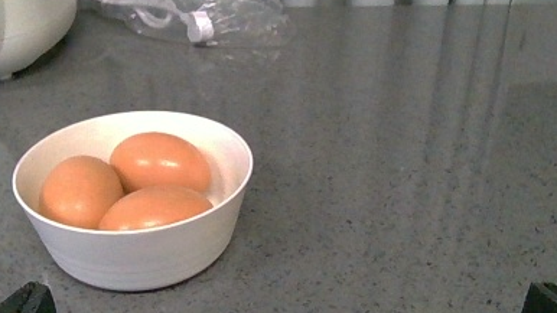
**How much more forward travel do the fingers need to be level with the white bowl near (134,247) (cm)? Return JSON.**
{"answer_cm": 12.2}

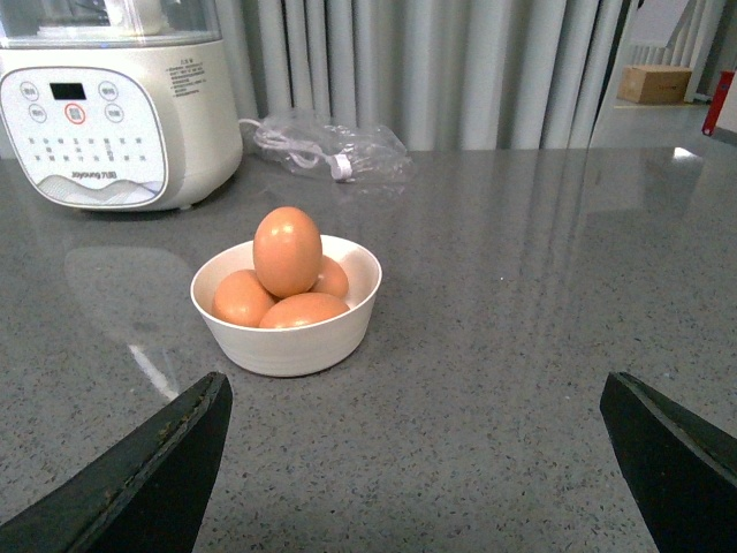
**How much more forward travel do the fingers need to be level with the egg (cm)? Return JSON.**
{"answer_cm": 16.7}

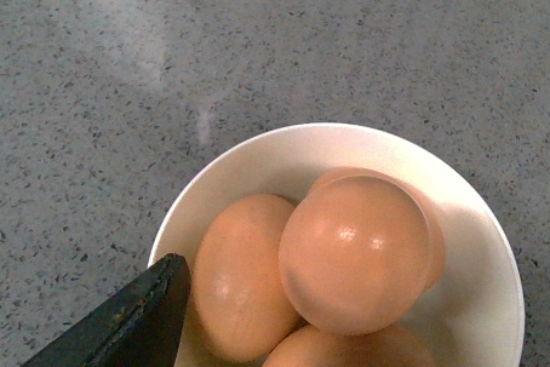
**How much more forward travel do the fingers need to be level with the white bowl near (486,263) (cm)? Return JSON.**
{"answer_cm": 4.9}

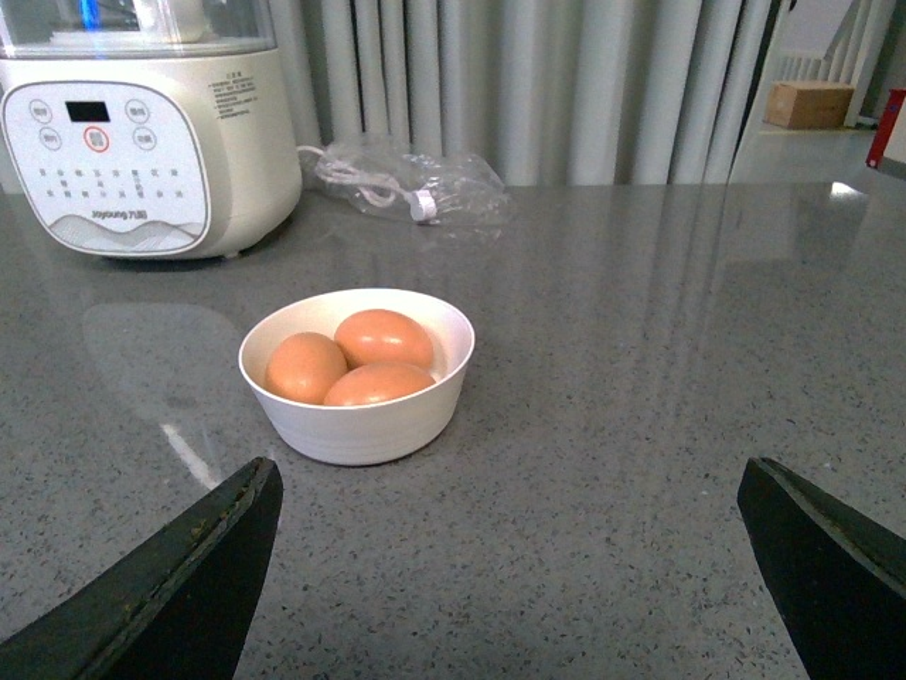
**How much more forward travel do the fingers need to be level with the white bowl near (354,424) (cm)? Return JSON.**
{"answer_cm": 12.1}

